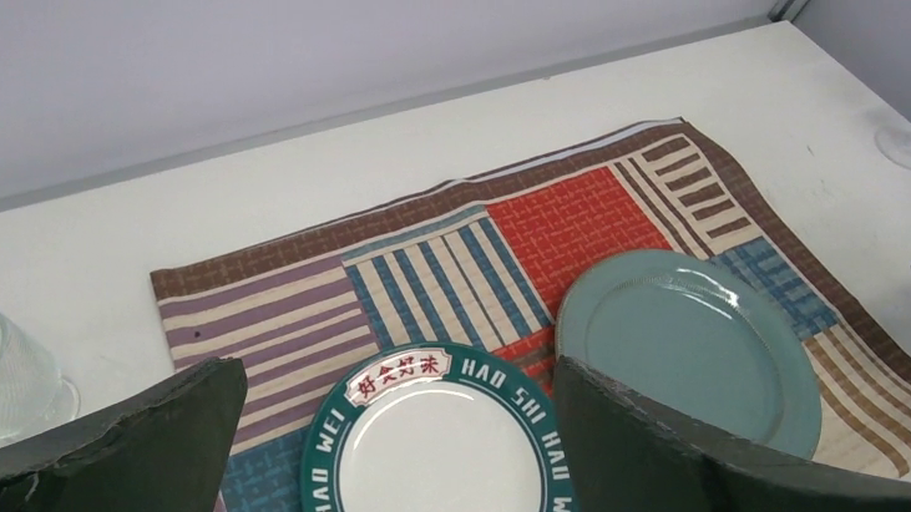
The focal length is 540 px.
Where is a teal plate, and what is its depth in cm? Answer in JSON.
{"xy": [666, 322], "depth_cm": 47.5}
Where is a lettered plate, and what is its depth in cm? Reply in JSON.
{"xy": [438, 502], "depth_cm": 38.7}
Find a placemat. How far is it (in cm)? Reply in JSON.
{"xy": [453, 265], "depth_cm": 49.4}
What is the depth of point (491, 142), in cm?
57.5
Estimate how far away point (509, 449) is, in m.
0.409
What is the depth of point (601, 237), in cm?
52.4
